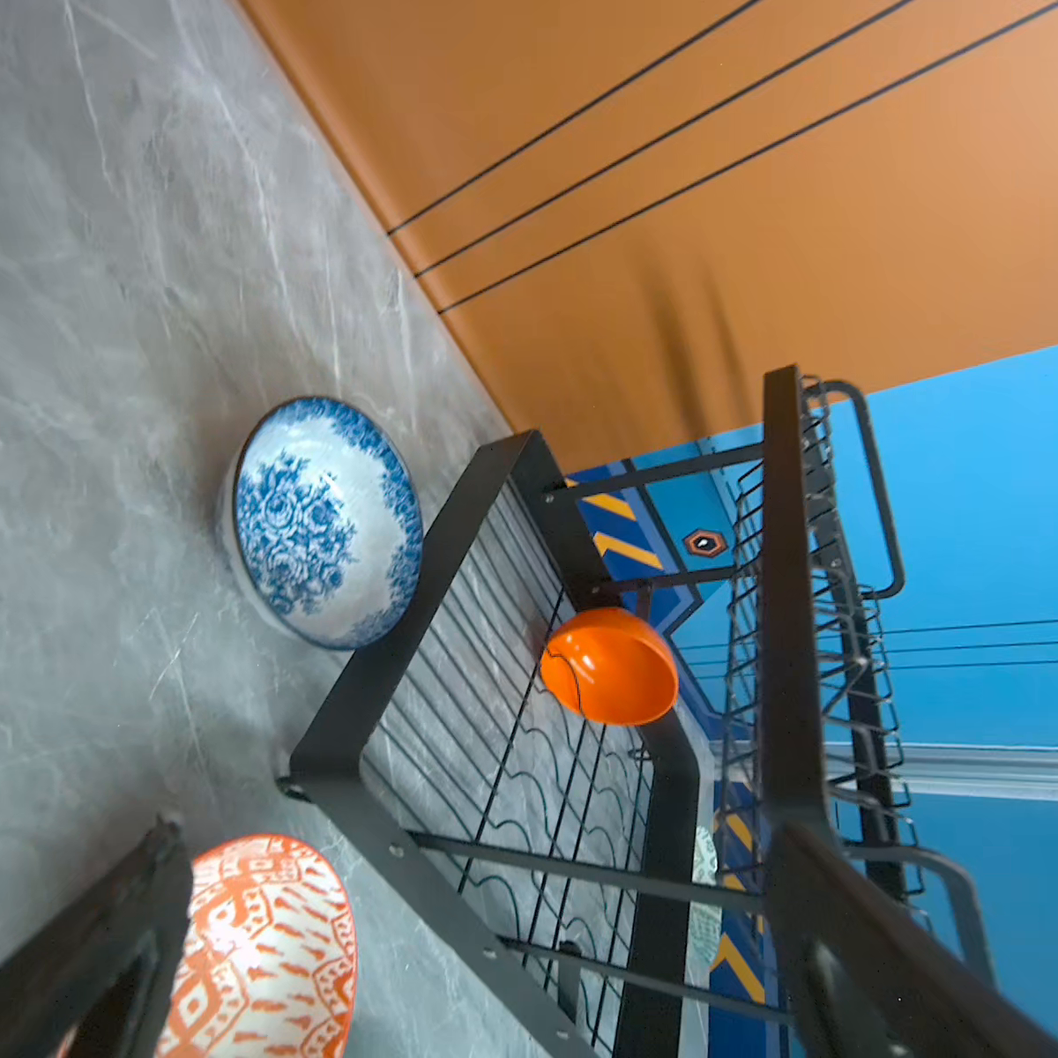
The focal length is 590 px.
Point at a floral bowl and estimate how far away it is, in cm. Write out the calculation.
Pixel: (324, 512)
Opposite edges: (239, 553), (414, 493)
Span in the image = sqrt((414 - 239)^2 + (553 - 493)^2) = 185 px
Real span ≈ 9.8 cm
Depth = focal length * real span / span in the image = 590 * 9.8 / 185 = 31.3 cm
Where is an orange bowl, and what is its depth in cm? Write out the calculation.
Pixel: (606, 663)
Opposite edges: (551, 637), (675, 699)
Span in the image = sqrt((675 - 551)^2 + (699 - 637)^2) = 139 px
Real span ≈ 11.3 cm
Depth = focal length * real span / span in the image = 590 * 11.3 / 139 = 48.0 cm
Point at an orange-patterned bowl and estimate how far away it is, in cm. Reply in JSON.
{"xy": [265, 979], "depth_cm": 26.4}
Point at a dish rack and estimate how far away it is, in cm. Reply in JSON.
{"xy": [517, 813], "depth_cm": 44.6}
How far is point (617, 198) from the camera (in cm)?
42.1
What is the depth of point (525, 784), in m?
0.464
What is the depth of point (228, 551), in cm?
25.3
